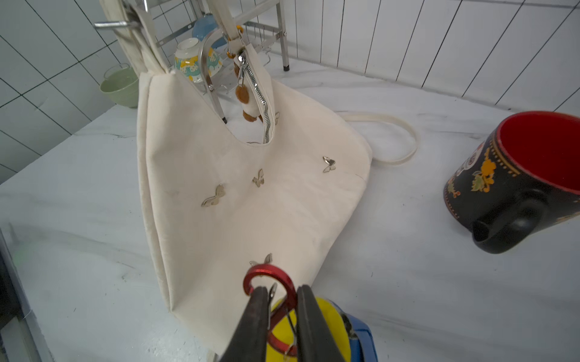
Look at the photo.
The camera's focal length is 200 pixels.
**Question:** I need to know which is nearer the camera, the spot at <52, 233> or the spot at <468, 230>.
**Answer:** The spot at <468, 230>.

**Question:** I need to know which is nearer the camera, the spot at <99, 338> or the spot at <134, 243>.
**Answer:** The spot at <99, 338>.

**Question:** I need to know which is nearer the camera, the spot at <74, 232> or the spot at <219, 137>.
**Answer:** The spot at <219, 137>.

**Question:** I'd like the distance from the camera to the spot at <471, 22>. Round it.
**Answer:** 35 centimetres.

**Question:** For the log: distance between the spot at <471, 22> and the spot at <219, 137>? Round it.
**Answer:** 46 centimetres.

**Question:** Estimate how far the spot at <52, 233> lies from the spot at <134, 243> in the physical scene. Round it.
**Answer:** 18 centimetres.

